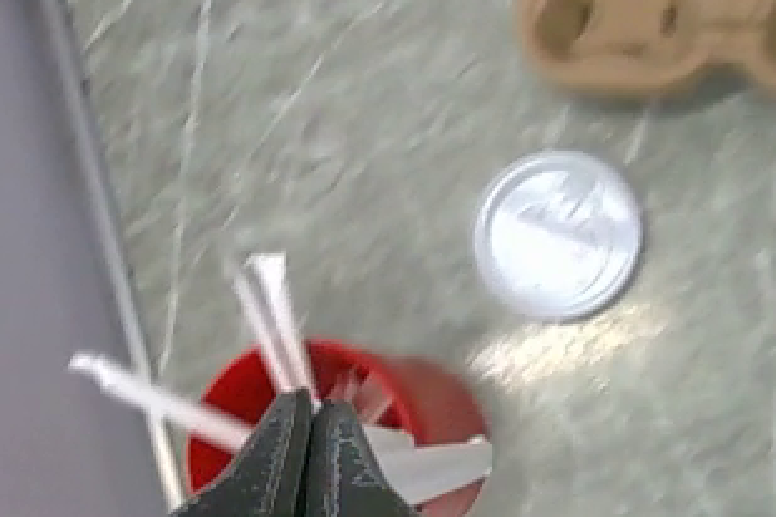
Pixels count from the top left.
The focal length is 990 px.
> To grasp the white lid, what opening width is needed? Reply in plain English.
92mm wide.
> Depth of the red cup from the viewer? Reply in plain English.
The camera is 459mm from the red cup.
> What distance is the white lid from the camera at? Reply in plain English.
It's roughly 547mm from the lens.
